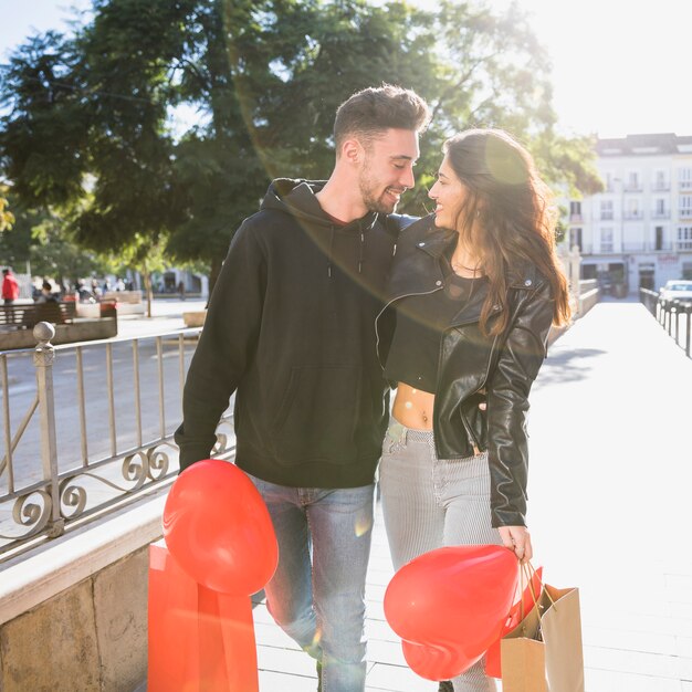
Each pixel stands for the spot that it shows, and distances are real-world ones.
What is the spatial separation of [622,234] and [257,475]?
75.2 m

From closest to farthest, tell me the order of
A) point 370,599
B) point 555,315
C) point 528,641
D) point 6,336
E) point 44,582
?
point 528,641
point 555,315
point 44,582
point 370,599
point 6,336

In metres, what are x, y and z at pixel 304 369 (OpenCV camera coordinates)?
(-0.12, 0.07, 2.34)

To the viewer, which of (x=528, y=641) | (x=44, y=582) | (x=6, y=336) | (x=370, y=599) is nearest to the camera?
(x=528, y=641)

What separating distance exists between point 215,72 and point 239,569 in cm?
1662

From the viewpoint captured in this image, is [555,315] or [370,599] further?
[370,599]

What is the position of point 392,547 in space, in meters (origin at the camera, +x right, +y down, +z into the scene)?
(0.15, 0.65, 2.50)

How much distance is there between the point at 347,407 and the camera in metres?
2.38

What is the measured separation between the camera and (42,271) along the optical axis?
4947 cm

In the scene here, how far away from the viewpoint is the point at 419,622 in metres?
1.88

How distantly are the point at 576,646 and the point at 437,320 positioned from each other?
0.95 m

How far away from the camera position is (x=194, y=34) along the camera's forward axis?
1684cm

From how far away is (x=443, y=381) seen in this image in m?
2.22

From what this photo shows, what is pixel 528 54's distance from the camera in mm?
20391

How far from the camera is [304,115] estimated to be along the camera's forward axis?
55.2 ft

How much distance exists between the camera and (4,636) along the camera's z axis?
8.35 ft

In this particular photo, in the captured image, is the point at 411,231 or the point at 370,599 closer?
the point at 411,231

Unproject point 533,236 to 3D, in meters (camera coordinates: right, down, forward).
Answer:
(0.53, -0.31, 2.21)

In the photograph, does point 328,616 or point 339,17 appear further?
point 339,17

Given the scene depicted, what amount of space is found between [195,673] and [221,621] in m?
0.15

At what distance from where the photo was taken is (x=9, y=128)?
16469 mm

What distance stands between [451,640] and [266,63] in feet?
55.2

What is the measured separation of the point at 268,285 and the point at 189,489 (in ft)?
2.10
